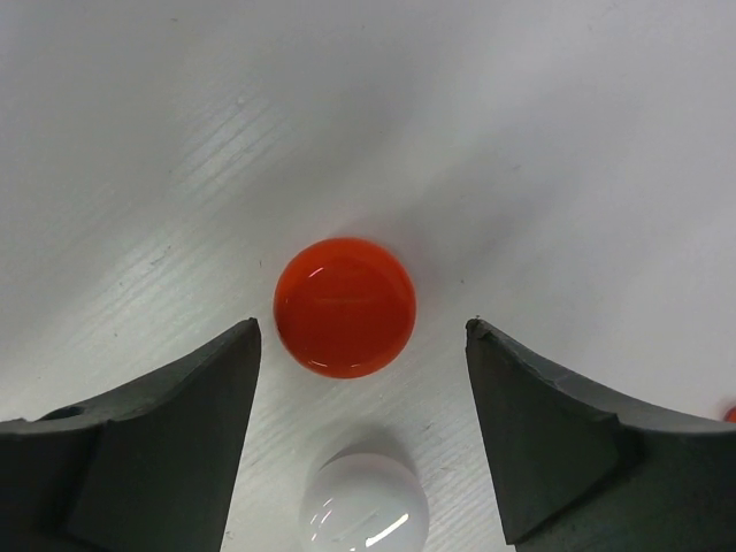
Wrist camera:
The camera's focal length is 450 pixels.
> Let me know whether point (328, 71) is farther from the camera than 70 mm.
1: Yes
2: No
1
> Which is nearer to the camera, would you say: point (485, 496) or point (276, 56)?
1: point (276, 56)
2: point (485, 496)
1
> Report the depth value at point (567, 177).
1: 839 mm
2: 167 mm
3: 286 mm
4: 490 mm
2
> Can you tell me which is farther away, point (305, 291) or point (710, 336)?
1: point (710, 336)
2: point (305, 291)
1
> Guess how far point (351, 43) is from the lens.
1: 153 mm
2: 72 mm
1
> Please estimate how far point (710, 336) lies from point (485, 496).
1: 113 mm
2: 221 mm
1
